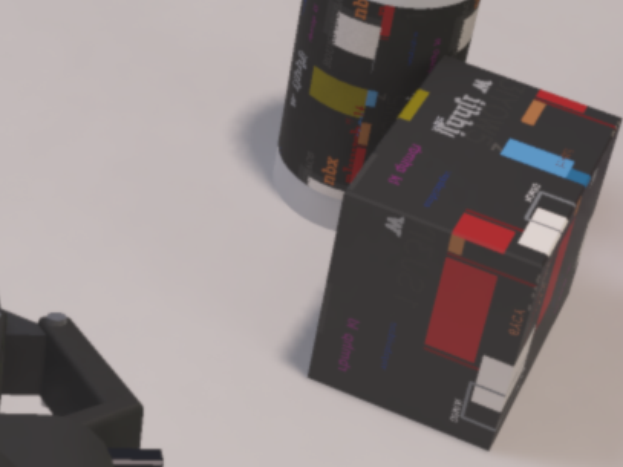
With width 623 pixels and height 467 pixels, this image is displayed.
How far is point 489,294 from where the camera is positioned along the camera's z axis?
578mm

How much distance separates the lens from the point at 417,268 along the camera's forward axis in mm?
583

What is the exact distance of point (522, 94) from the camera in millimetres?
634

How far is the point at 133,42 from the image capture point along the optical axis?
77.0 centimetres

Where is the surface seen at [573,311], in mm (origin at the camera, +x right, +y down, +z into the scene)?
(95, 28, 677)

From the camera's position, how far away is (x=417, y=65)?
0.646 meters

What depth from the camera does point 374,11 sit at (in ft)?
2.073

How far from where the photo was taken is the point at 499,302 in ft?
1.895

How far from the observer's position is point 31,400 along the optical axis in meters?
0.603

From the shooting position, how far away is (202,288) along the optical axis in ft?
2.157
